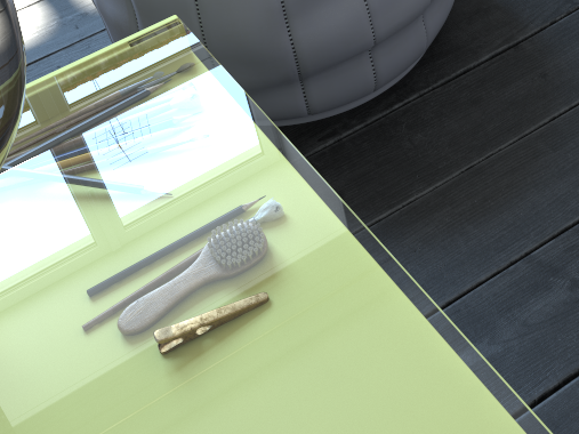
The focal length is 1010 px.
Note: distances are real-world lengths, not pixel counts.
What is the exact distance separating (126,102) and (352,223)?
8.84 ft

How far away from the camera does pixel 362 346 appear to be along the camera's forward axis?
10.6m

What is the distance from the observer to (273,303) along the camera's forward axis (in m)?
10.8

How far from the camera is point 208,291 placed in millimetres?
10901

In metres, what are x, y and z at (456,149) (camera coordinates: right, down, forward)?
(0.25, -0.10, 1.47)

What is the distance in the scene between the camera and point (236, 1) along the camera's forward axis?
1.34 metres

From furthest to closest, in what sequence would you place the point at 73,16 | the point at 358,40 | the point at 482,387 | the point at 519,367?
the point at 482,387 → the point at 73,16 → the point at 358,40 → the point at 519,367

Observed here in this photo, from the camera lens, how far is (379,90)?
5.17 ft

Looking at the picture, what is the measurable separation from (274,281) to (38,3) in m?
8.94

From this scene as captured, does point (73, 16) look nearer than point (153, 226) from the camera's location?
Yes

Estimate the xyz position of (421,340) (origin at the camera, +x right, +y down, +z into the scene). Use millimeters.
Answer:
(1355, 1253, 10400)

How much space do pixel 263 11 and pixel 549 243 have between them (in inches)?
19.4

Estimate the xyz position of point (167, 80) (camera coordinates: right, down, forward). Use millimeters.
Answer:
(-1278, -1432, 10585)

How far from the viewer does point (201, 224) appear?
1086 centimetres

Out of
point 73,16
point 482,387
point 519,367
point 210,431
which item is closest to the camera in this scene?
point 519,367

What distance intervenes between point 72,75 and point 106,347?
2868mm

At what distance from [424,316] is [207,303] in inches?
90.4

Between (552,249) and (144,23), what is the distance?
2.13 ft

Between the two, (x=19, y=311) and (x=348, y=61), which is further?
(x=19, y=311)

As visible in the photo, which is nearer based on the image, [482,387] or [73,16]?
[73,16]

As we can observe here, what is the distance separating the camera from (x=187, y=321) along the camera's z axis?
10.9 meters

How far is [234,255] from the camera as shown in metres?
10.8

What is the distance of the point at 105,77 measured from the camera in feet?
34.9
